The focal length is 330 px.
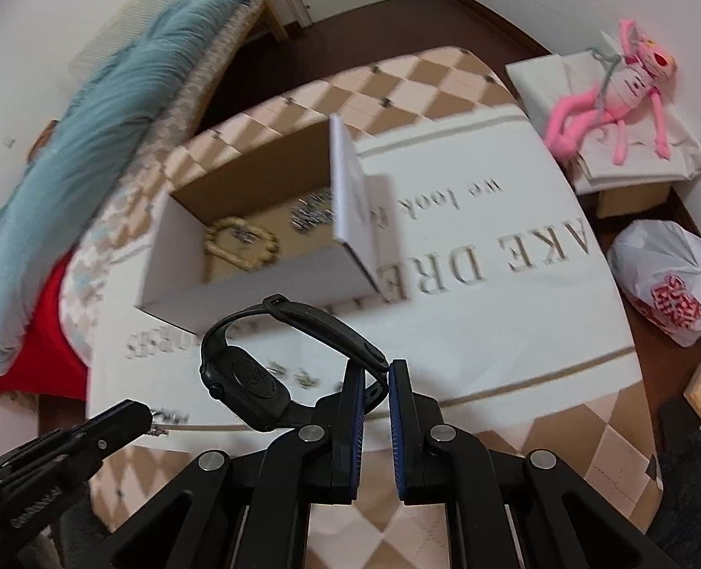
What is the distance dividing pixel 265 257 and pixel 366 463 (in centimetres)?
18.0

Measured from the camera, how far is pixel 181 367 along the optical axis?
0.879 ft

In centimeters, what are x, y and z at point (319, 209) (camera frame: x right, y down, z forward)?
(-2.7, -6.5, 27.7)

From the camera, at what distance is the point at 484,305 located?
0.199 meters

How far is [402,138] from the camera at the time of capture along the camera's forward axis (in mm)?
284

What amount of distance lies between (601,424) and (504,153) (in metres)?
0.224

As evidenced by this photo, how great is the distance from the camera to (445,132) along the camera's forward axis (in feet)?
0.888

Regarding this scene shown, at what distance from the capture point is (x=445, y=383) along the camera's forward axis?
7.42 inches

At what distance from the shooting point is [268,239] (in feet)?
0.913

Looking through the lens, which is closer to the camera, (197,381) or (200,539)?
(200,539)

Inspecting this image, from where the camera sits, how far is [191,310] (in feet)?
0.743

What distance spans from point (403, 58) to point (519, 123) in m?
0.196

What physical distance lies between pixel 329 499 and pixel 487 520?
3.7cm

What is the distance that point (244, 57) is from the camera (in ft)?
5.788

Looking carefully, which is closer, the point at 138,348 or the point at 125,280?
the point at 138,348

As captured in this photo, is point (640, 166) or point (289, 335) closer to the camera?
point (289, 335)

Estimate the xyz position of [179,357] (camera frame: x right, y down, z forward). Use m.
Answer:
(-0.163, 0.068, 0.273)
